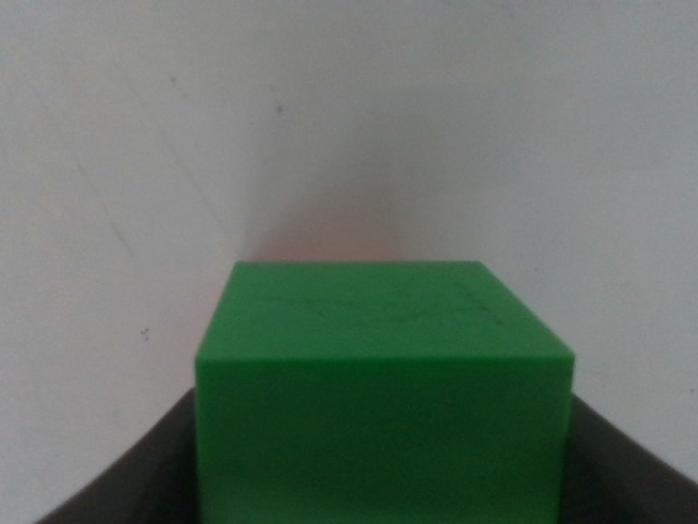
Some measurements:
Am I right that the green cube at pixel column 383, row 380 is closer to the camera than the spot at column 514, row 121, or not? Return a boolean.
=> True
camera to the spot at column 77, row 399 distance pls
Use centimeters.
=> About 19 centimeters.
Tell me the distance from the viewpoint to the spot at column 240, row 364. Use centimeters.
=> About 10 centimeters.
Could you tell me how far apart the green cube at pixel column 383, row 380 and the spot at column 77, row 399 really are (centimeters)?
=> About 12 centimeters.
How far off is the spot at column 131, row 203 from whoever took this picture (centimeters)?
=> About 19 centimeters.
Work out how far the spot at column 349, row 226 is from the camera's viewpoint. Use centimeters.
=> About 19 centimeters.
